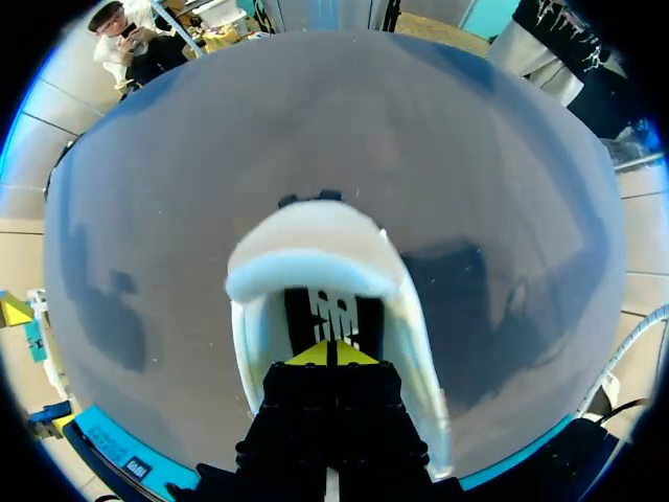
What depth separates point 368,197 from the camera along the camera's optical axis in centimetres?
16.7

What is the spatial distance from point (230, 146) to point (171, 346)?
0.21m

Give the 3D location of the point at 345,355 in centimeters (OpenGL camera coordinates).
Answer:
(0.6, -4.5, -9.4)

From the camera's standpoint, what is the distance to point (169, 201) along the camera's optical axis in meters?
0.17

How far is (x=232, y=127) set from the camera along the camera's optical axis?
0.17m

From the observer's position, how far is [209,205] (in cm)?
17.0

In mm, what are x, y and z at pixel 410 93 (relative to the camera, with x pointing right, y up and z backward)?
(76, 160, -165)

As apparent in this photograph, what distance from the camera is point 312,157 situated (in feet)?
0.55

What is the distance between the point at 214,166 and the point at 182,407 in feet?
0.90

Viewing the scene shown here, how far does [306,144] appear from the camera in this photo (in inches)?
6.60

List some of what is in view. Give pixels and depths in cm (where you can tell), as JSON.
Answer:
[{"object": "insole", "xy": [332, 313], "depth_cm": 12.3}, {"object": "shoe", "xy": [313, 242]}]

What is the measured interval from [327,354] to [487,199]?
0.19m

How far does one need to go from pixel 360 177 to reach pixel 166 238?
190 millimetres

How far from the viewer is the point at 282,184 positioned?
168 mm

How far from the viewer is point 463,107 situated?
16.3 cm
